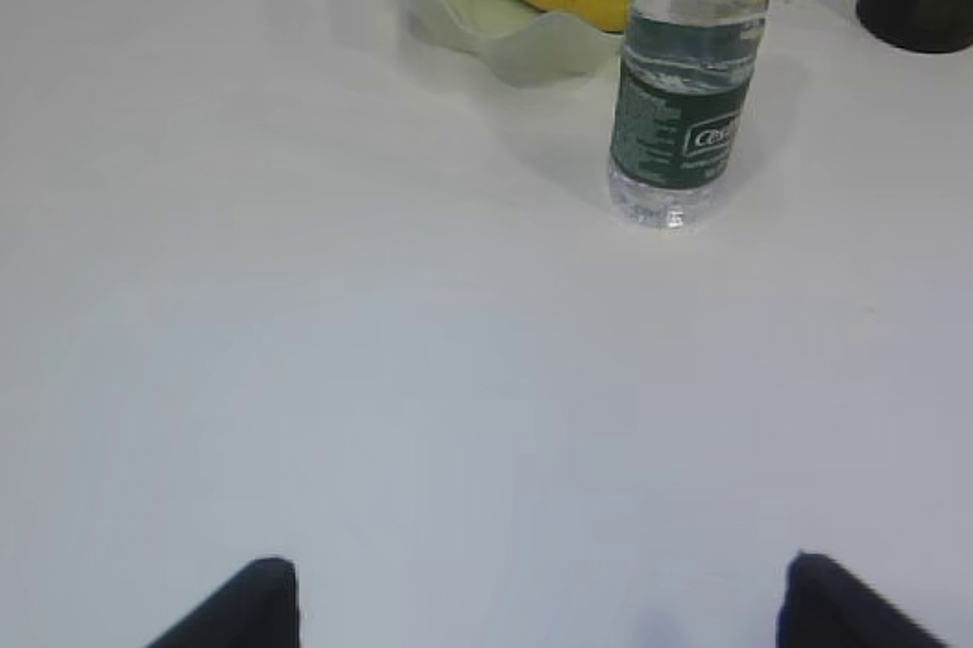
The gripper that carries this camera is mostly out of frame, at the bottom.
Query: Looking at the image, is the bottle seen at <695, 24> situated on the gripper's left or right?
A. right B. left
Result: A. right
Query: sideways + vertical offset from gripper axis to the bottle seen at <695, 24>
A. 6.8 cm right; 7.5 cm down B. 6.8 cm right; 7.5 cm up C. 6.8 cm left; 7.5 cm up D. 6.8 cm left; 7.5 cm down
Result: B. 6.8 cm right; 7.5 cm up
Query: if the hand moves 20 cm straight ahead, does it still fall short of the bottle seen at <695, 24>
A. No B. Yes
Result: B. Yes
